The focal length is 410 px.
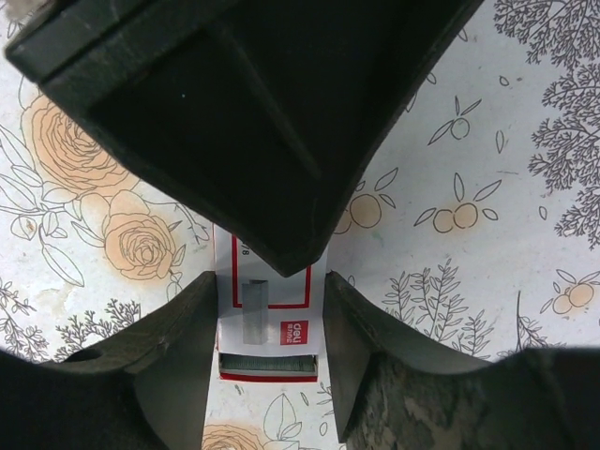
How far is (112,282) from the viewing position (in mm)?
147

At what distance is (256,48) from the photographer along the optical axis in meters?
0.065

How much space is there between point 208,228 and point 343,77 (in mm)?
85

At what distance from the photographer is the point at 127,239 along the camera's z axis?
0.142 metres

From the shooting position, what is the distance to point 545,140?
14.4 centimetres

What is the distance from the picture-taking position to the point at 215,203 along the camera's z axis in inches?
3.24

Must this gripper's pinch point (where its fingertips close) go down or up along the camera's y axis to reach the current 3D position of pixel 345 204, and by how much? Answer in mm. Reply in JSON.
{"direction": "up", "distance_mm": 25}

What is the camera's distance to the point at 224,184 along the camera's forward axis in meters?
0.083

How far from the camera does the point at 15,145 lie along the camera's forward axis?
5.07 inches

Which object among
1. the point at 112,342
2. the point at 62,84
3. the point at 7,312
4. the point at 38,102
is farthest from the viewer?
the point at 7,312

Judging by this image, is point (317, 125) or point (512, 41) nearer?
point (317, 125)

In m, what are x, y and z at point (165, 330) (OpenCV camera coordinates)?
(-0.029, 0.023, 0.086)

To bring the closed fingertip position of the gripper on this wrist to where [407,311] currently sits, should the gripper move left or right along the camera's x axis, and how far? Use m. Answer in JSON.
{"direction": "right", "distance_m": 0.053}

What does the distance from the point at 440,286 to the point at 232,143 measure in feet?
0.369

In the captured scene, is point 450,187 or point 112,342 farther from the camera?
point 450,187

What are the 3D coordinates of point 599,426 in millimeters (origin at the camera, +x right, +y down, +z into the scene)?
(22, 15, 32)

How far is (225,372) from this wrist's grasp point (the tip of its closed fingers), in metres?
0.039

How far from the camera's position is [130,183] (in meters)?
0.136

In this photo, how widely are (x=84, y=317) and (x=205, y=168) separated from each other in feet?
0.354

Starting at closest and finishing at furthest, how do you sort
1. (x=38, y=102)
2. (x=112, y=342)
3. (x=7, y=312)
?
(x=112, y=342) → (x=38, y=102) → (x=7, y=312)

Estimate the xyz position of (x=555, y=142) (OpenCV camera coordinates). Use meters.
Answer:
(0.087, -0.028, 0.145)

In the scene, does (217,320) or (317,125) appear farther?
(217,320)

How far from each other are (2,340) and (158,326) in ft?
0.359

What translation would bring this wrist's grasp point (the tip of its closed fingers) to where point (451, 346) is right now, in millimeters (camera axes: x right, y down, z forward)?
(72, 29, 19)

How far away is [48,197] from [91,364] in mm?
97

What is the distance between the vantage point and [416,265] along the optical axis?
15.5 centimetres

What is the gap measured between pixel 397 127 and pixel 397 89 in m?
0.063
